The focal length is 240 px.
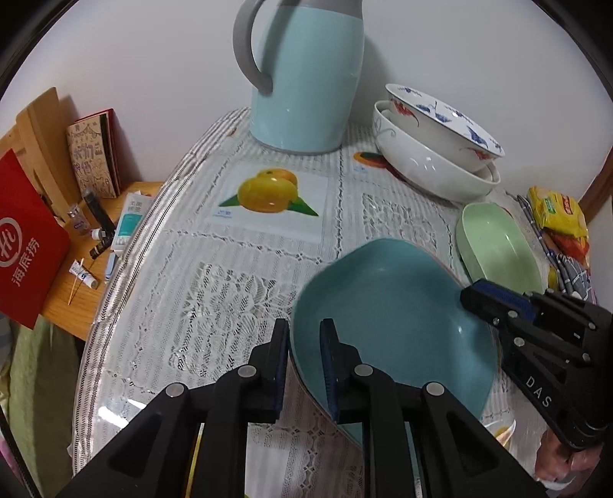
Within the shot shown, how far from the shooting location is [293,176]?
0.747 ft

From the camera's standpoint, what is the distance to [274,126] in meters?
0.23

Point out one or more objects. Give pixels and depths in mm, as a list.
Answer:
- table (237, 268): 165 mm
- blue plate (383, 306): 154 mm

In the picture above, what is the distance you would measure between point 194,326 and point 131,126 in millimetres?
485

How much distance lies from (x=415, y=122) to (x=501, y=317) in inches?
8.16

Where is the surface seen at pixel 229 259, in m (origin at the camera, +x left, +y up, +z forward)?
(0.053, 0.005, 0.167)

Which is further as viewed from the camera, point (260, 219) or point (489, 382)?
point (260, 219)

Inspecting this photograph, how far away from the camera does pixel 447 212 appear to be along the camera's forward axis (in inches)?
9.64

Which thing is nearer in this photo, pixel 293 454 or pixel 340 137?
pixel 293 454

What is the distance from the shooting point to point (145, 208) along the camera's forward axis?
35.5 centimetres

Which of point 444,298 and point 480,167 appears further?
point 480,167

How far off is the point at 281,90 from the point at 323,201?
0.428 ft

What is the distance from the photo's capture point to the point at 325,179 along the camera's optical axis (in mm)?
235

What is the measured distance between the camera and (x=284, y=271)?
0.17 m

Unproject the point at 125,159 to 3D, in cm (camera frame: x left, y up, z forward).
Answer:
(42.1, 25.3, 39.8)

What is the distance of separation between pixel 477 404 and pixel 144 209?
20.33 inches

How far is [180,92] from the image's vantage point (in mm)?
290

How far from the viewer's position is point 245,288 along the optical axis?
15.8 cm
